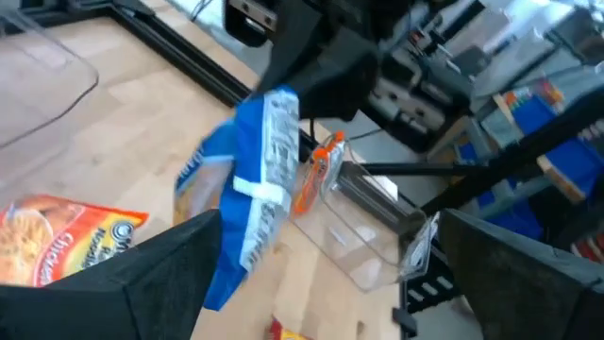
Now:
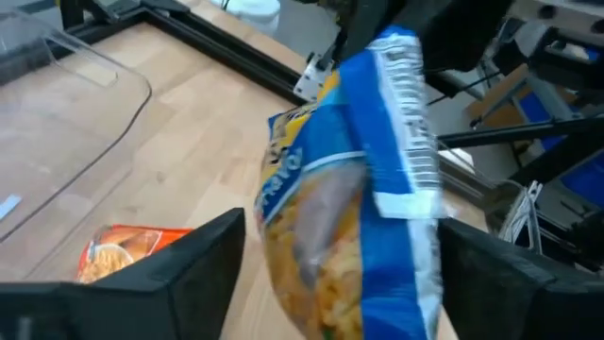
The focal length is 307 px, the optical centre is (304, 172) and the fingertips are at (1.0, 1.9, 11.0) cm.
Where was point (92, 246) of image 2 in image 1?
[12, 209]
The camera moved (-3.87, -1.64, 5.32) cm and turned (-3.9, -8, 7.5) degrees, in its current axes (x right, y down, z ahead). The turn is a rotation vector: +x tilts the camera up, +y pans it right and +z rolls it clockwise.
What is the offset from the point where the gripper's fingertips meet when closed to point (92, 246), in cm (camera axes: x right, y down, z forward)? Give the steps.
Same point in image 1: (12, 209)
Lens distortion: small
Corrected for the turn = (12, 209) rotated by (3.9, 8, -7.5) degrees = (91, 216)
Disparity in y = 216 - 246 = -30 px
Pixels from centre = 216 - 172 = 44 px
Depth = (focal length * move down - pixels from centre * move ahead) / disparity = (307 * (-1.64) - 44 * 5.32) / (-30) = (-503.48 - 234.08) / (-30) = -737.56 / (-30) = 24.6 cm
Right of the camera: about -17.2 cm
Down from the camera: about 5.9 cm
From the fingertips = (right, down, depth) - fingertips = (-17.2, 5.9, 24.6) - (1.0, 1.9, 11.0) = (-18.2, 4.0, 13.6) cm
Would the fingertips close on that exact spot? no
